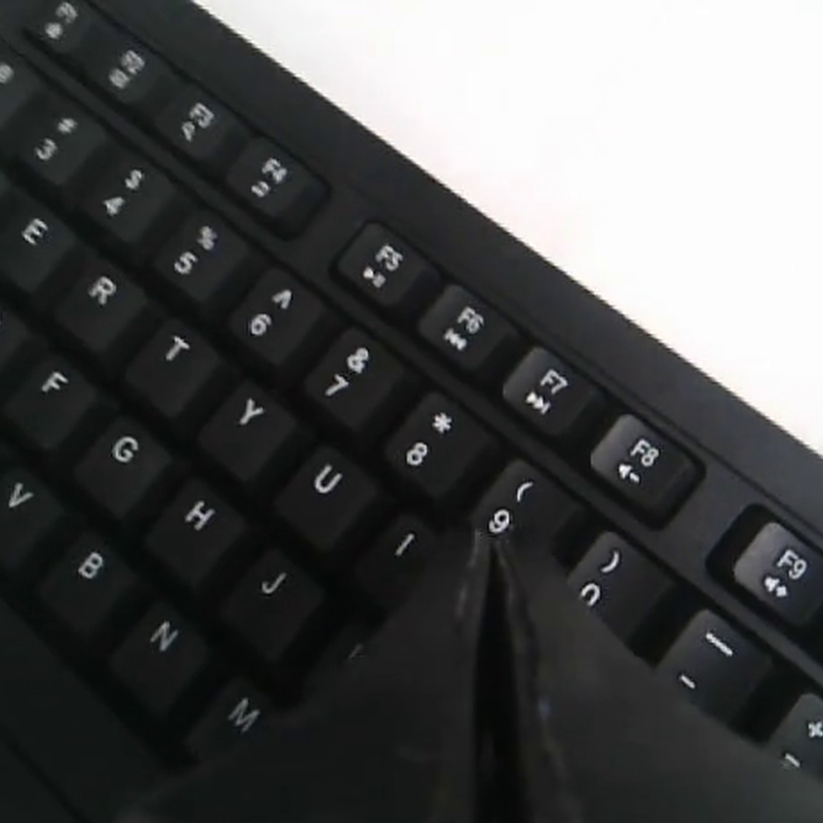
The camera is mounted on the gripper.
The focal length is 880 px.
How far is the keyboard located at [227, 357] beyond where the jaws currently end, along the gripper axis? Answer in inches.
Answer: 2.1 in
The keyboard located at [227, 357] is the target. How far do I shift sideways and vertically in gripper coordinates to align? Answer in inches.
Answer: Left by 1.8 in / up by 0.9 in
